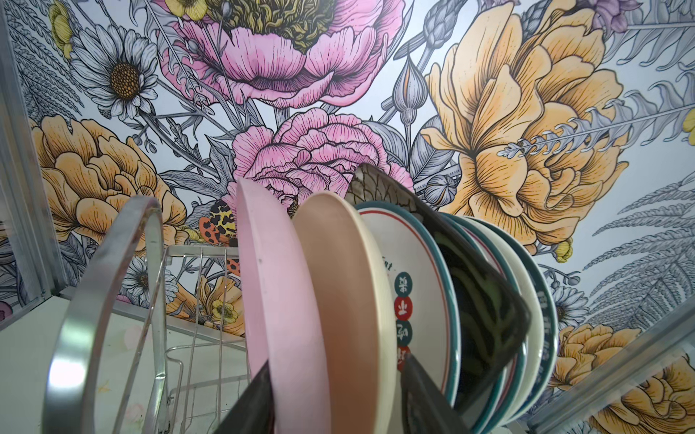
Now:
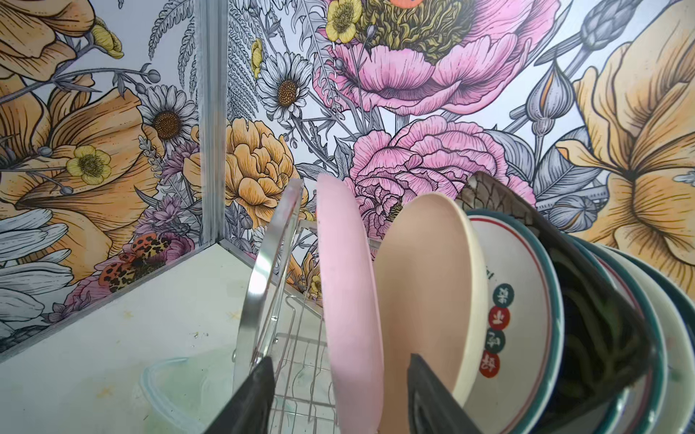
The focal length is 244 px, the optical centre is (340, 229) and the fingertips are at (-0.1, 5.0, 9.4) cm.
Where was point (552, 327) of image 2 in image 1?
[448, 310]
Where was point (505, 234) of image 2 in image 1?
[394, 223]
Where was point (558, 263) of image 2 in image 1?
[442, 246]
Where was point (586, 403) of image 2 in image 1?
[486, 378]
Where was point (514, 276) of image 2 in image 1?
[409, 263]
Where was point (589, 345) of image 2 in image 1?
[478, 320]
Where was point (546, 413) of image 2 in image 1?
[457, 396]
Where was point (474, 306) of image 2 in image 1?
[379, 301]
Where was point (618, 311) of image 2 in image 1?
[495, 284]
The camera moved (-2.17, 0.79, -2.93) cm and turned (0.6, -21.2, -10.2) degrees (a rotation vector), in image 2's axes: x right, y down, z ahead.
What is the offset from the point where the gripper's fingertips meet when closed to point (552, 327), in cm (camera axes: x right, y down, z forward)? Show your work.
Match in image 1: (448, 310)
Lens distortion: small
With the camera's turn undone = (448, 310) rotated by (-0.6, 21.2, 10.2) degrees = (561, 368)
Disparity in y = 368 - 327 = 41 px
Pixels from centre = 368 - 229 = 139 px
Depth = (focal length * move down - pixels from centre * move ahead) / disparity = (244 * 0.79 - 139 * (-2.93)) / 41 = (192.76 - (-407.27)) / 41 = 600.03 / 41 = 14.6 cm
Right of the camera: about 12.7 cm
Down from the camera: about 5.5 cm
From the fingertips = (right, down, depth) - fingertips = (12.7, 5.5, 14.6) - (-0.1, 5.0, 9.4) = (12.8, 0.5, 5.2) cm
Would the fingertips close on that exact spot? no
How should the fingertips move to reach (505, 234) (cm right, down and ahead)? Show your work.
Match in image 1: (394, 223)
Lens distortion: small, but non-square pixels can throw off triangulation
Estimated depth: about 19.5 cm
Right of the camera = (x - centre x) * depth / focal length = (505 - 340) * 19.5 / 244 = 13.2 cm
Down from the camera = (y - centre y) * depth / focal length = (234 - 229) * 19.5 / 244 = 0.4 cm
From the fingertips = (right, down, depth) - fingertips = (13.2, 0.4, 19.5) - (-0.1, 5.0, 9.4) = (13.3, -4.6, 10.1) cm
Would the fingertips close on that exact spot? no
